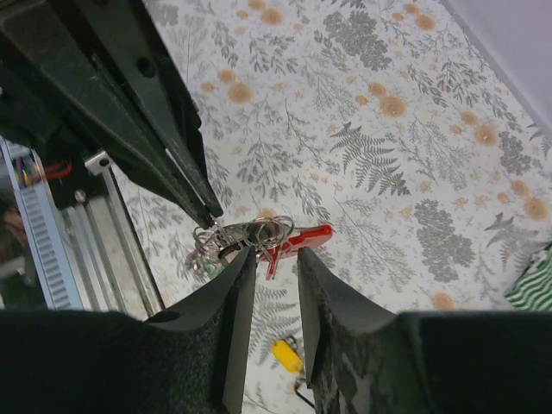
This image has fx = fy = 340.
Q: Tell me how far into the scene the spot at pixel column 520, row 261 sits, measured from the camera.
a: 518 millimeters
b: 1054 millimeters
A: a: 518 millimeters
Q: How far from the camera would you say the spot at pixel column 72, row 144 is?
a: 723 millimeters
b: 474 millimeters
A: b: 474 millimeters
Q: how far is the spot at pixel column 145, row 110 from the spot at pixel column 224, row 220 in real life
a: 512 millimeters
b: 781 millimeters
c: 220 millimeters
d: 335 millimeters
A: d: 335 millimeters
